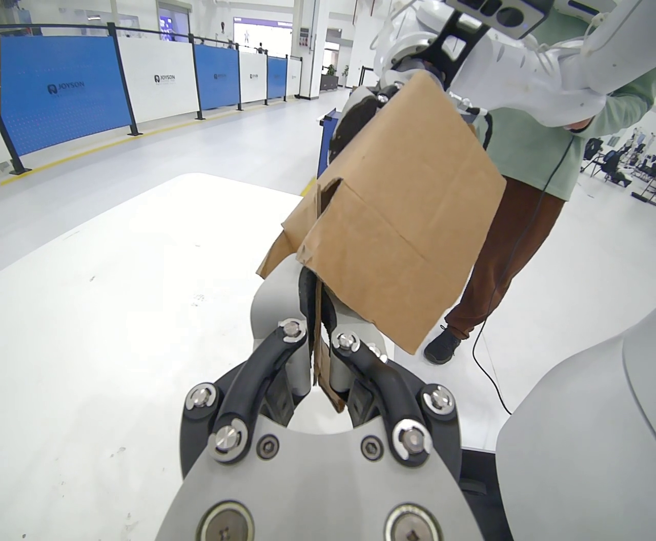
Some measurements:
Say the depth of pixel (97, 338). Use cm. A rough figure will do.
about 28 centimetres
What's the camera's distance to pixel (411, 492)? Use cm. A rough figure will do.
about 5 centimetres
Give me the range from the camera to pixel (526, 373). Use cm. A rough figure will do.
about 114 centimetres
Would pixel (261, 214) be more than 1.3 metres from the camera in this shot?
no
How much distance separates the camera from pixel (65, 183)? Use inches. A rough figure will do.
about 72 inches
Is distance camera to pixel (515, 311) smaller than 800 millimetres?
no
